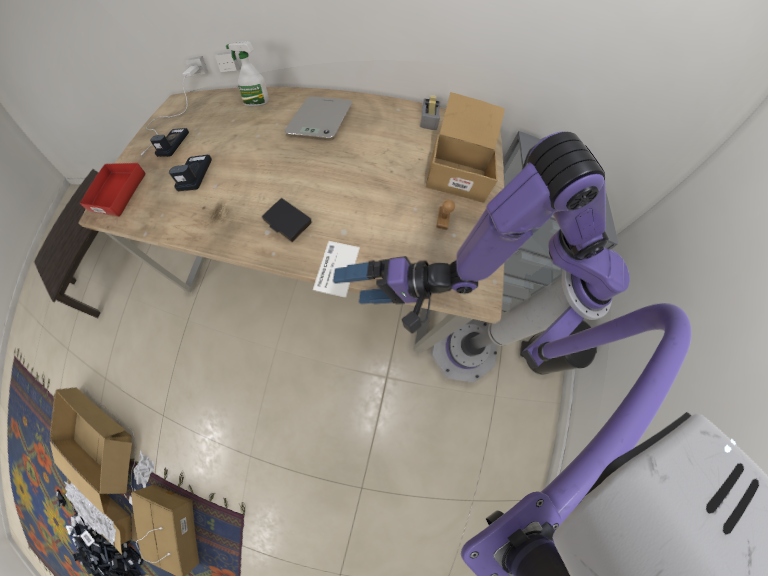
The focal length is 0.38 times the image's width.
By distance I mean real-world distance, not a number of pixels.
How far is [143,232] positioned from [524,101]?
1310 millimetres

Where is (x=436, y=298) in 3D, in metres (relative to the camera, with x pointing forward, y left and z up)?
(0.646, -0.118, -0.024)

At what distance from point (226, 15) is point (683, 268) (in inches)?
78.54

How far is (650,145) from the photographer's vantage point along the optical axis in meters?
0.685

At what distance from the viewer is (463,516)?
1.173 meters

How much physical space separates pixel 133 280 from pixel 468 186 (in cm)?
211.1

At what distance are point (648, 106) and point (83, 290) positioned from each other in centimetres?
346.3

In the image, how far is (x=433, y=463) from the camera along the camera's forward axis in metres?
1.279

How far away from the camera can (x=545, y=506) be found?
0.113 metres

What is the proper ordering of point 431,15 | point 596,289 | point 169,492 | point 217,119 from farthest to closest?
point 169,492 → point 217,119 → point 431,15 → point 596,289

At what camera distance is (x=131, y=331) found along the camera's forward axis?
1364mm

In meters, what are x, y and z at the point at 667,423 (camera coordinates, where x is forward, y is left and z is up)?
(0.643, -1.096, -0.524)

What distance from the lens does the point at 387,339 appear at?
1.488m

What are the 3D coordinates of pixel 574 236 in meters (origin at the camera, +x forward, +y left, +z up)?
(0.370, -0.290, 0.078)

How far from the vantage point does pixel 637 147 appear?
72.6cm

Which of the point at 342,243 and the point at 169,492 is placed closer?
the point at 342,243

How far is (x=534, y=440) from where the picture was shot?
133.3 centimetres

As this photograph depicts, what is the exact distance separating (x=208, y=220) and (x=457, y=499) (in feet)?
5.411

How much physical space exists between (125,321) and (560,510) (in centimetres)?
222.4

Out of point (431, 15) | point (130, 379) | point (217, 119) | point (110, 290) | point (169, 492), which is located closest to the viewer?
point (431, 15)

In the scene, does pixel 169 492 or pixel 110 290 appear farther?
pixel 110 290

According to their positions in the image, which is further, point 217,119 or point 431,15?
point 217,119

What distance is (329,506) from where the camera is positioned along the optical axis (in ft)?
3.817
